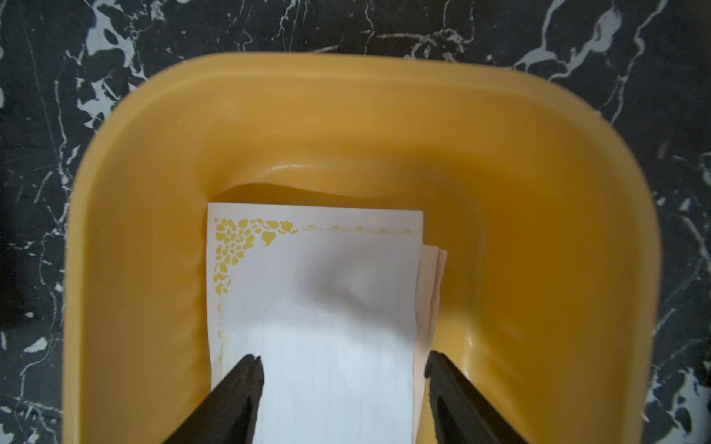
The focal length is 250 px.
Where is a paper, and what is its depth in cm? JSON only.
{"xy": [315, 307], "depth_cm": 11.4}
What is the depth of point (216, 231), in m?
0.12
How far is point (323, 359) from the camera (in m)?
0.11
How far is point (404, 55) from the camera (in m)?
0.13
